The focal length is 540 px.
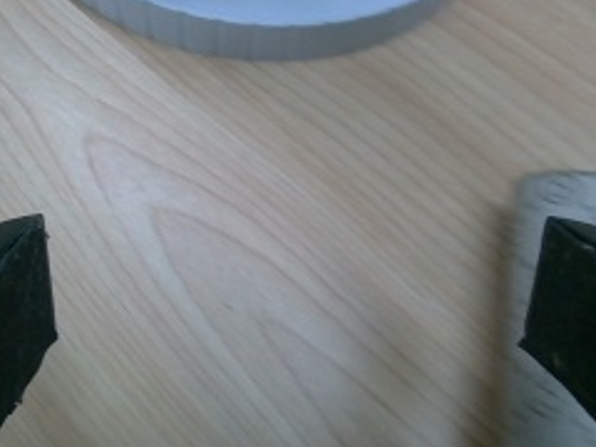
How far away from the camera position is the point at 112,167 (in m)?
0.139

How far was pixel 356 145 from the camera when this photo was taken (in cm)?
15.3

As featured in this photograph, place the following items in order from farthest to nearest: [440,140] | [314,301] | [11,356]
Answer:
[440,140] → [314,301] → [11,356]

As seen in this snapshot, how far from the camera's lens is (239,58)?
15.6 cm

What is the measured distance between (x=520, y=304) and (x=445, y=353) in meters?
0.025

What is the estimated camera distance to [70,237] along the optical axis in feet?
0.428

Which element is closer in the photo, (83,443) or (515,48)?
(83,443)

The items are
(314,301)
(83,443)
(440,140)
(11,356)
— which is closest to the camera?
(11,356)

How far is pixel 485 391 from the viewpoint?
135 mm

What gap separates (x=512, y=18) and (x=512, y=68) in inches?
0.79

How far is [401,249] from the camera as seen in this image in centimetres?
14.4

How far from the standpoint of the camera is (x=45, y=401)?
0.382 ft

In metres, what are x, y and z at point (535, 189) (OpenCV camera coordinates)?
(0.064, -0.009, 0.153)

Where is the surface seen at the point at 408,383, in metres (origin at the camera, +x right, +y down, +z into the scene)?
(0.026, 0.038, 0.132)

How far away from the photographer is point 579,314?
0.087 metres

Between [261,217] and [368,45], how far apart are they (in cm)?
6.4

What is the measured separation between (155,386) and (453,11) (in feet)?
0.473

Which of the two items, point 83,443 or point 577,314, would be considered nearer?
point 577,314

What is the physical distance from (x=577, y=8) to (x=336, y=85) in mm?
90

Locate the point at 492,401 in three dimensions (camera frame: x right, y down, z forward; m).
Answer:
(0.046, 0.042, 0.134)

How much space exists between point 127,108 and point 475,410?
4.63 inches

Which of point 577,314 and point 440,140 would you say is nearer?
point 577,314

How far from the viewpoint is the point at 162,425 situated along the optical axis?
0.119 meters
